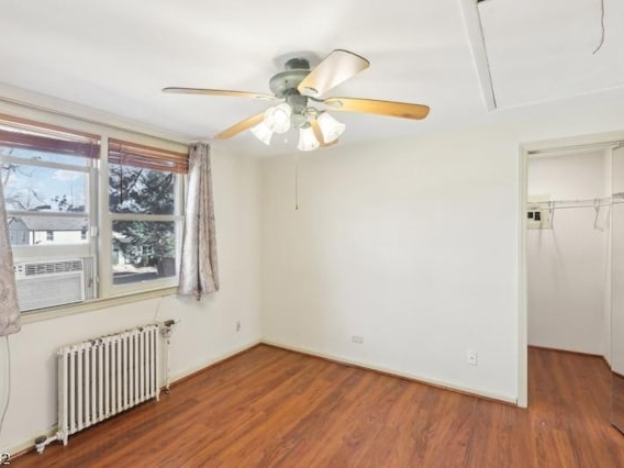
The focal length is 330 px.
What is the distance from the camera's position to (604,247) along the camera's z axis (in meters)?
3.63

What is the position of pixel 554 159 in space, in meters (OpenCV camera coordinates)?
(2.80, -0.86, 3.86)

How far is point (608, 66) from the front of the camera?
1.81 metres

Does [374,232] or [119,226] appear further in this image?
[374,232]

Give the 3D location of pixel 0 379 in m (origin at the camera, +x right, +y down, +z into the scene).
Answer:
(-1.95, 0.91, 1.97)

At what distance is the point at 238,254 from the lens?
3799 millimetres

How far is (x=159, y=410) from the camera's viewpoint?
2576mm

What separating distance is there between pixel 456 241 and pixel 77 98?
3.15 metres

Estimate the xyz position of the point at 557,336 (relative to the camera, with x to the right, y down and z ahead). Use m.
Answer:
(2.85, 1.20, 3.88)

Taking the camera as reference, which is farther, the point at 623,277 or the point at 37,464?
the point at 623,277

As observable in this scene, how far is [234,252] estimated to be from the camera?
3.74 meters

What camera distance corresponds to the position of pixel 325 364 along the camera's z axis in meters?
3.53

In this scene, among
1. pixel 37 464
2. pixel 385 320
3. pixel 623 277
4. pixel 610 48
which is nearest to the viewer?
pixel 610 48

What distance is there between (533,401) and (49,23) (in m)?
4.00

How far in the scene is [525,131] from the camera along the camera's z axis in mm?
2675

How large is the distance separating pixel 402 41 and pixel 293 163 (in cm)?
241

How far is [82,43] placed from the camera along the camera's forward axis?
154 centimetres

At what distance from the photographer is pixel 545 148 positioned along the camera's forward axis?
263cm

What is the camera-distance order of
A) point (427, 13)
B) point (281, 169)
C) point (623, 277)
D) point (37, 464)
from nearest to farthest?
1. point (427, 13)
2. point (37, 464)
3. point (623, 277)
4. point (281, 169)

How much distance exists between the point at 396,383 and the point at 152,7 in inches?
128

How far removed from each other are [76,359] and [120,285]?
2.15 feet

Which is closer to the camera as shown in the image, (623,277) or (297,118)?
(297,118)

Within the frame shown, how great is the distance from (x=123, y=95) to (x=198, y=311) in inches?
81.4
